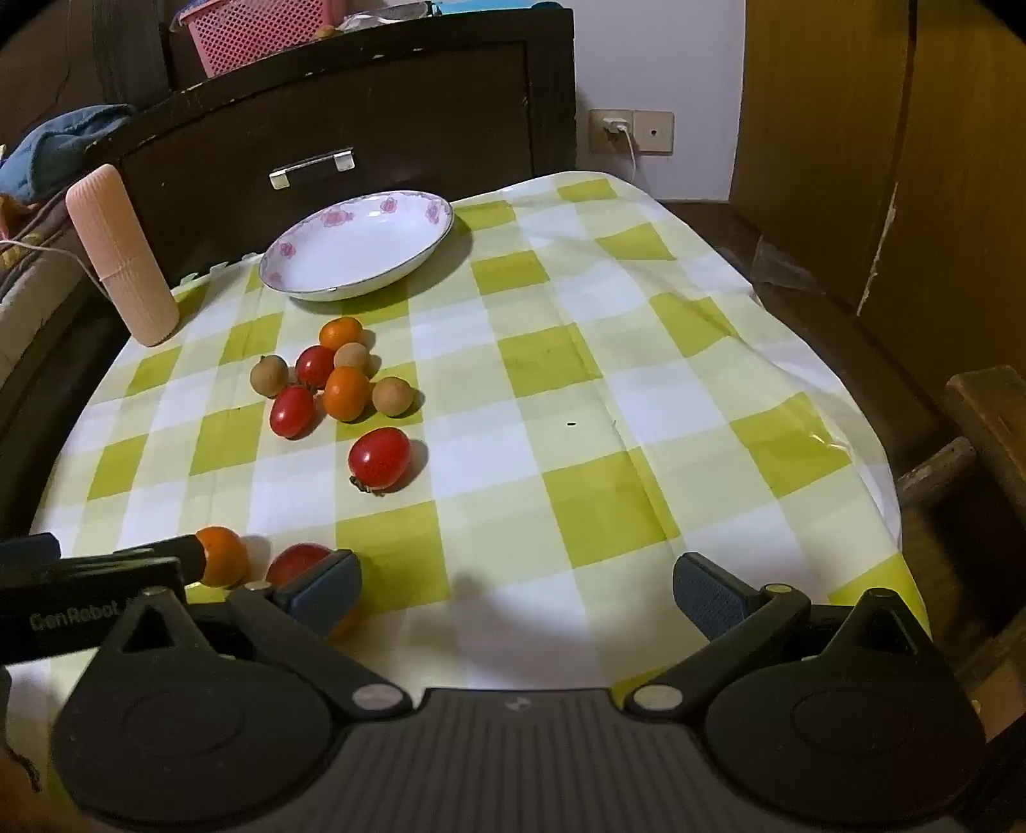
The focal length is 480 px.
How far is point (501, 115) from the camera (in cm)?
40.7
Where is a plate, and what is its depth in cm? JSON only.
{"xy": [361, 244], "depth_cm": 42.7}
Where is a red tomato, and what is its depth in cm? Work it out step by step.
Position in the image: (379, 458)
Endpoints: (376, 429), (383, 489)
Apparent size = √((383 - 376)² + (489 - 429)²) = 60 px
True size ≈ 3.2 cm
Distance = focal length × true size / apparent size = 480 × 3.2 / 60 = 25.6 cm
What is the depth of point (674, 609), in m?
0.199
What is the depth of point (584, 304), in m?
0.341
